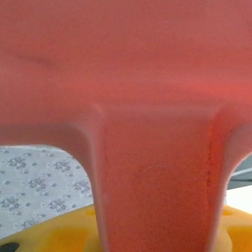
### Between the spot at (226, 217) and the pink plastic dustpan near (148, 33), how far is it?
0.053 metres

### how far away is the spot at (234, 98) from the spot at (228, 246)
0.034 metres

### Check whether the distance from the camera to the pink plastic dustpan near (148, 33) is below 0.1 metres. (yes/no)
yes

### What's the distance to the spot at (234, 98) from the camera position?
0.062 metres

